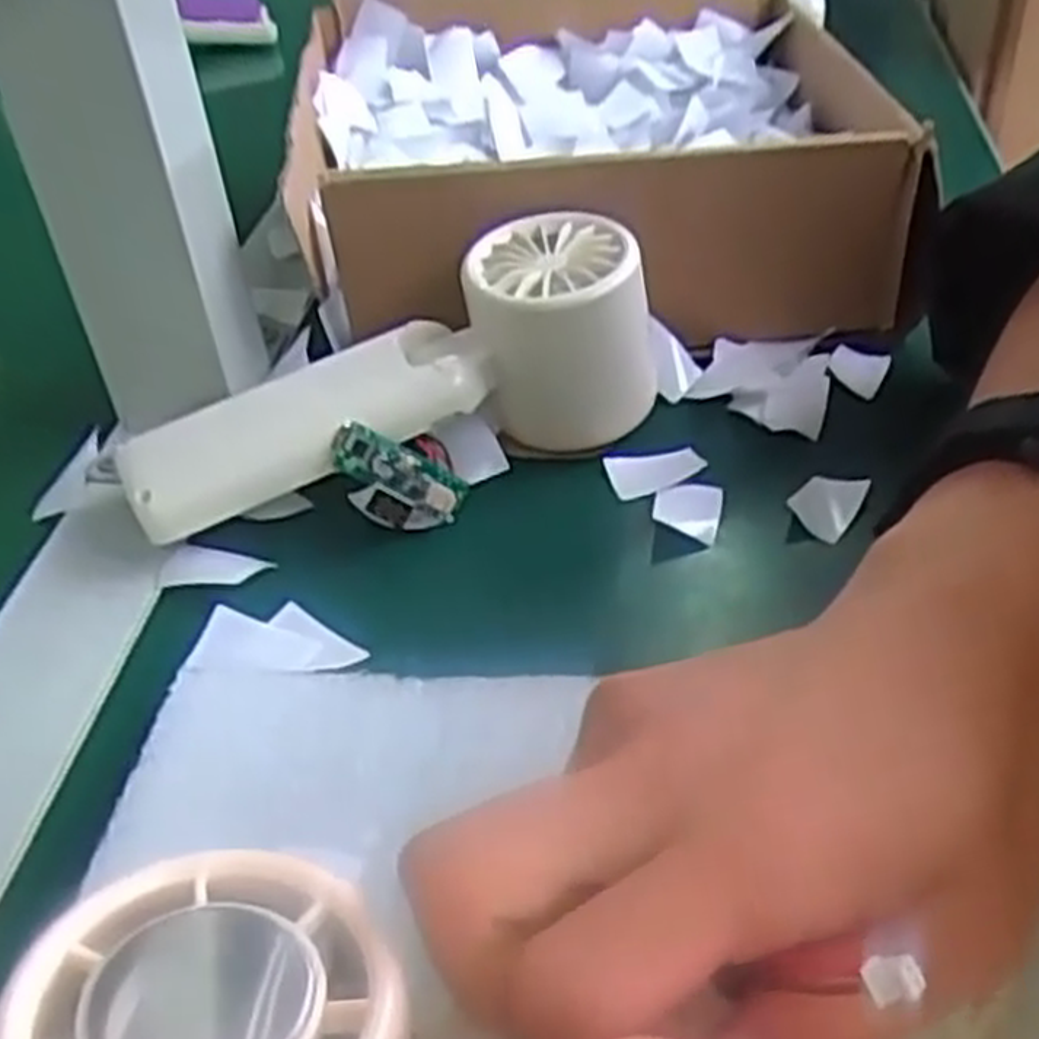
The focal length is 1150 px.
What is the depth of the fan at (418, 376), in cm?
34.7
